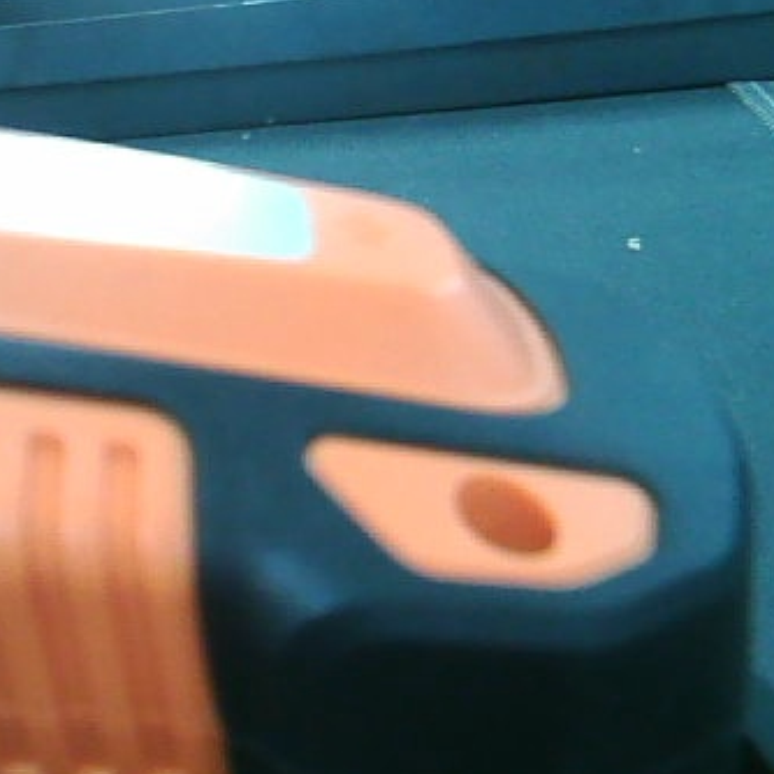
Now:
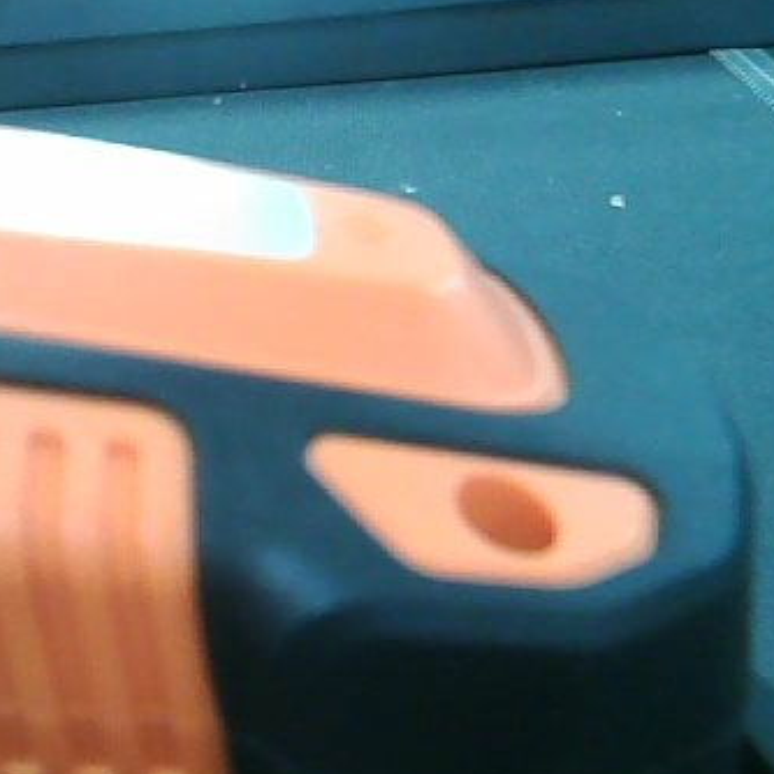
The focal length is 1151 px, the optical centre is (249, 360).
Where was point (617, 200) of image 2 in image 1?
[634, 242]
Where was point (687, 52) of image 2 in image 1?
[705, 85]
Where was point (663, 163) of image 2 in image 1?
[680, 203]
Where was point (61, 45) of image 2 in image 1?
[94, 84]
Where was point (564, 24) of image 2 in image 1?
[583, 59]
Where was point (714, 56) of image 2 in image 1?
[732, 90]
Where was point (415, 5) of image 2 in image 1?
[438, 43]
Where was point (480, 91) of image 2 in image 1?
[502, 127]
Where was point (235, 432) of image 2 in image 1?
moved
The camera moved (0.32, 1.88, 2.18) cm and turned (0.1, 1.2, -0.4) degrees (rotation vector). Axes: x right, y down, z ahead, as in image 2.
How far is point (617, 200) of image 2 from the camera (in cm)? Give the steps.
In image 1: (634, 242)
Lens distortion: small
Without the rotation = (634, 242) rotated by (-0.1, -1.2, 0.4) degrees = (608, 247)
Disparity in y = 247 - 200 = 47 px
Pixels from centre = 247 - 360 = -113 px
Depth = (focal length * move down - pixels from centre * move ahead) / disparity = (1151 * 1.88 - (-113) * 2.18) / 47 = (2163.88 - (-246.34)) / 47 = 2410.22 / 47 = 51.3 cm
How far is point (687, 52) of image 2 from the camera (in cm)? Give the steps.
In image 1: (705, 85)
Lens distortion: small
Without the rotation = (705, 85) rotated by (-0.1, -1.2, 0.4) degrees = (679, 92)
Disparity in y = 92 - 52 = 40 px
Pixels from centre = 92 - 360 = -268 px
Depth = (focal length * move down - pixels from centre * move ahead) / disparity = (1151 * 1.88 - (-268) * 2.18) / 40 = (2163.88 - (-584.24)) / 40 = 2748.12 / 40 = 68.7 cm
